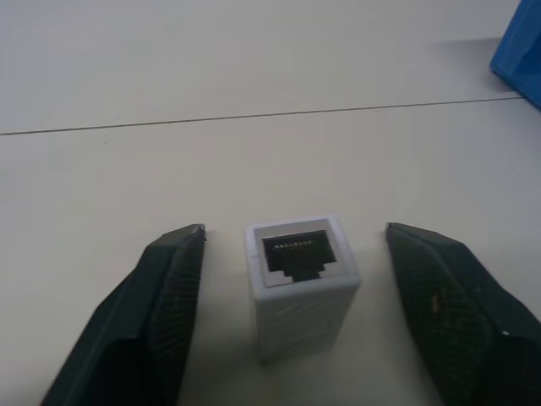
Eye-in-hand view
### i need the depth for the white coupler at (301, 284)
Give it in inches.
2.7 inches, roughly.

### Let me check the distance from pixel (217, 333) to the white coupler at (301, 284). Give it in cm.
Around 2.9 centimeters, point to point.

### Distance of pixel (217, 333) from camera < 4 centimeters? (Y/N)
N

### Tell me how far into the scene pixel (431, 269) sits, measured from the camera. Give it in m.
Roughly 0.074 meters from the viewpoint.

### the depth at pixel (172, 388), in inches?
It's 2.8 inches away.

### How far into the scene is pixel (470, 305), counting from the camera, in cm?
Estimated at 6.1 centimeters.

